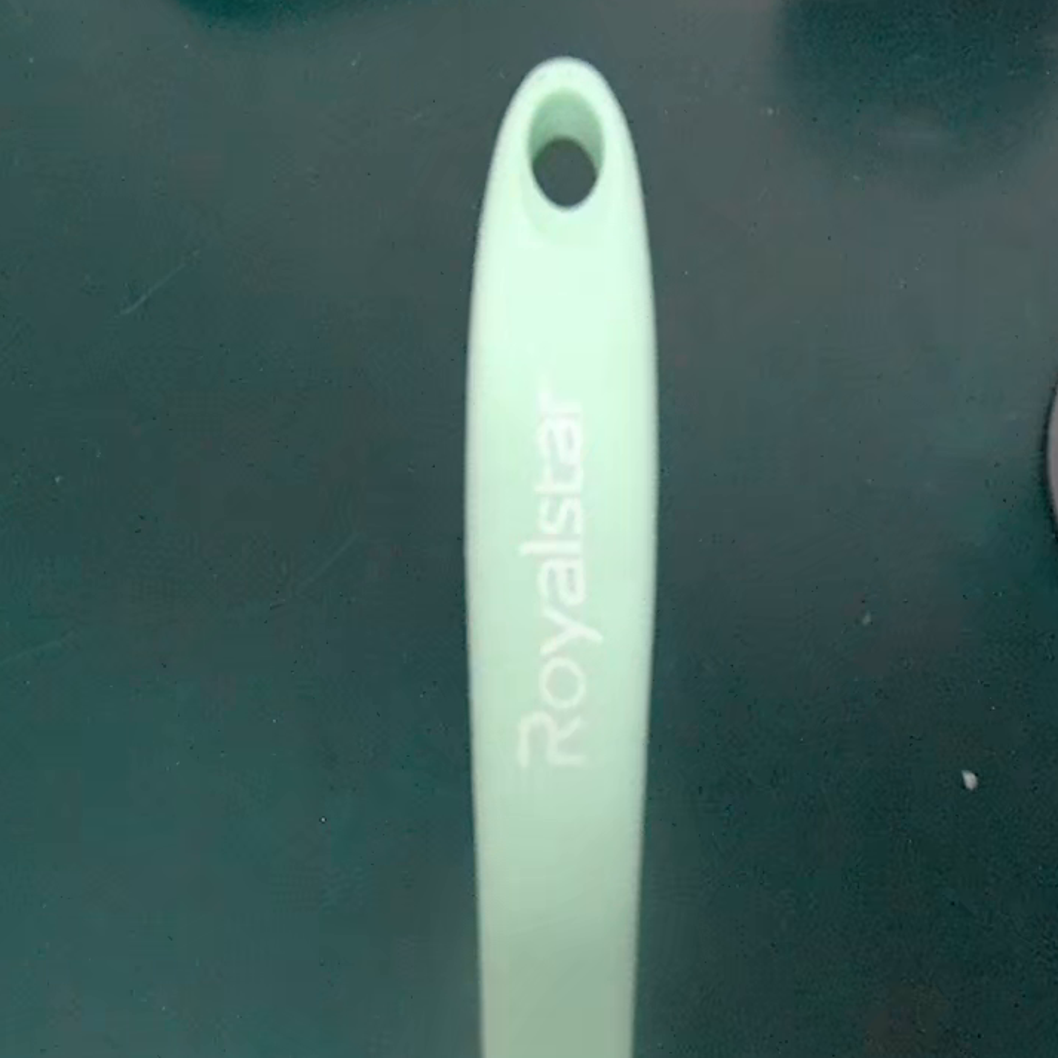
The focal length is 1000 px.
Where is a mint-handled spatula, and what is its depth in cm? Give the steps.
Position in the image: (563, 319)
Edges: (475, 806), (643, 806)
Span in pixels = 643 − 475 = 168 px
Actual span ≈ 1.2 cm
Distance from the camera = focal length × actual span / span in pixels = 1000 × 1.2 / 168 = 7.1 cm
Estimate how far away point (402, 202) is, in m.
0.322
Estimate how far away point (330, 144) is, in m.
0.334
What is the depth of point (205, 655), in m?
0.274
